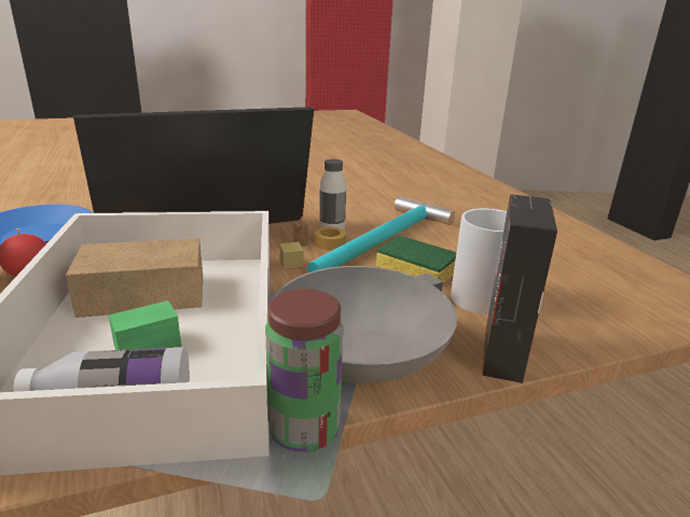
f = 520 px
Operator: How far is the sponge seen at (416,257) from me, looking through this camera? Use cm.
Robot: Close to 72.8 centimeters.
Operator: In this picture, how far from the camera is the point at (506,14)? Use cm.
Robot: Looks like 231.9 centimeters.
Operator: Give the depth of the block seen at (291,255) relative to the camera. Use cm.
Robot: 74.0 centimeters.
Operator: Which of the point at (163,313) and the point at (233,417) is at the greater distance from the camera?
Robot: It would be the point at (163,313).
Operator: Estimate depth: the bottle seen at (332,195). Use cm.
Robot: Depth: 84.8 centimeters.
